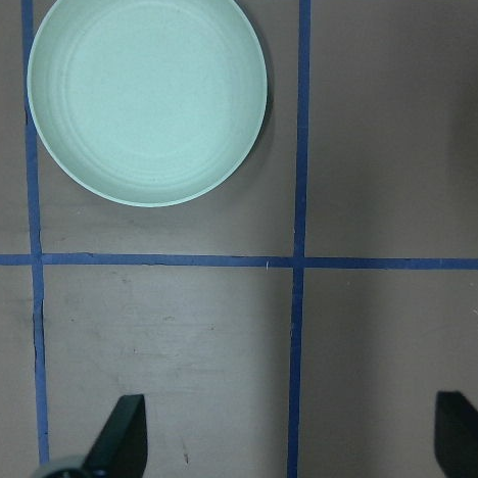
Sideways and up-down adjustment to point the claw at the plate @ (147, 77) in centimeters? left by 10.3cm and up by 16.8cm
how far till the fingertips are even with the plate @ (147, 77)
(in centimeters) 27.3cm
